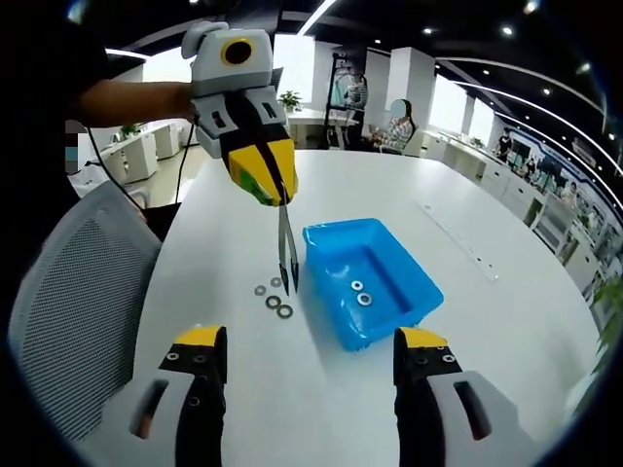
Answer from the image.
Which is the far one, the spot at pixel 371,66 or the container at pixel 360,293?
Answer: the spot at pixel 371,66
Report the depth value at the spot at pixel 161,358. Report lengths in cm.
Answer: 15.5 cm
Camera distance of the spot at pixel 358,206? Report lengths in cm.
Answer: 44.2 cm
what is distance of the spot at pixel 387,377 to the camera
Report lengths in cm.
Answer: 17.0 cm
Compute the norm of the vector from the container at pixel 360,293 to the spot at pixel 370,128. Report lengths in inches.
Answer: 131.2 in
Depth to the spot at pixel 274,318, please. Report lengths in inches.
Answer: 8.8 in
